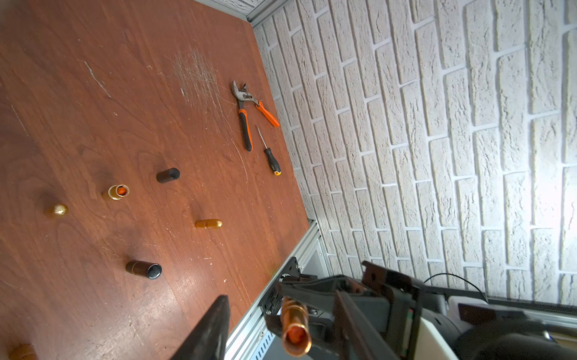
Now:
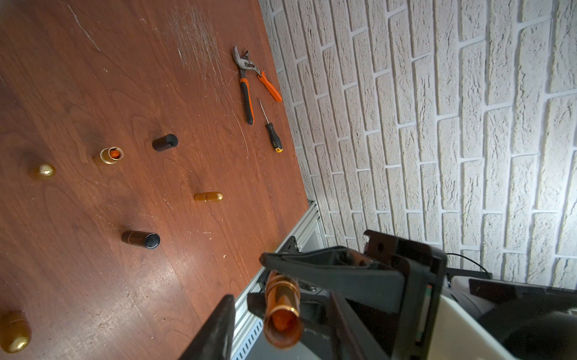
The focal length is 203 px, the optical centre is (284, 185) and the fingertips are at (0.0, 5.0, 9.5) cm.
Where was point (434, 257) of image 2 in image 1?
[414, 286]
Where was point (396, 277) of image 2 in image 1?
[383, 303]
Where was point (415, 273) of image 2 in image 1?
[398, 300]
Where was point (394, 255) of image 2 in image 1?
[383, 284]
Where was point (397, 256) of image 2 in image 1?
[385, 285]
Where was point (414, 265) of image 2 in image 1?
[397, 293]
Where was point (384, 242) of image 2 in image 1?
[376, 272]
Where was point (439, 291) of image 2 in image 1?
[419, 314]
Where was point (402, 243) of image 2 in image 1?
[389, 274]
